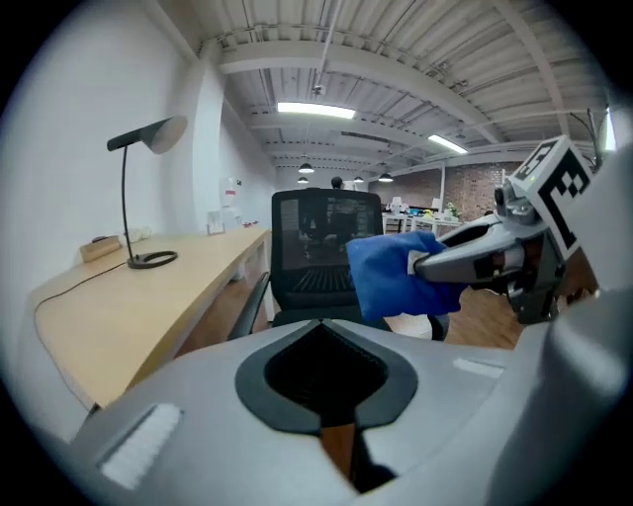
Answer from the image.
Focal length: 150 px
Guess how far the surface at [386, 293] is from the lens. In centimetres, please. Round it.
16 centimetres
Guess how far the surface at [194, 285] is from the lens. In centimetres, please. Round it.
28 centimetres
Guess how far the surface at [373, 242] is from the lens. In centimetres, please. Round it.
19 centimetres
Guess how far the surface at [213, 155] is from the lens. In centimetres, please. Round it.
131 centimetres
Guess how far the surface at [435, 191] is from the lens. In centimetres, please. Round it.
386 centimetres
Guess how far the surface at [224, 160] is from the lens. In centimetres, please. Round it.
200 centimetres
